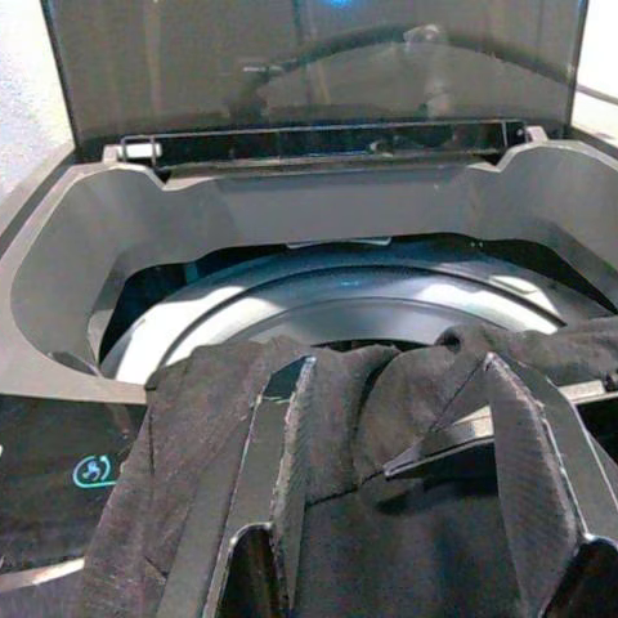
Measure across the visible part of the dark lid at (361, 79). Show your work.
True size ~ 40.8 cm
Opposite edges: (62, 79), (574, 79)
Size in the image = 574 - 62 = 512 px
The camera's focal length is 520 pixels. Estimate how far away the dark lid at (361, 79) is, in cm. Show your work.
Depth = focal length * true size / size in the image = 520 * 40.8 / 512 = 41.4 cm
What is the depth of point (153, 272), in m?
0.431
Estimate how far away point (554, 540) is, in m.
0.072
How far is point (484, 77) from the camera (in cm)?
43.7
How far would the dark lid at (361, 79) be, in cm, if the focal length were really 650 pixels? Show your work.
Depth = focal length * true size / size in the image = 650 * 40.8 / 512 = 51.8 cm
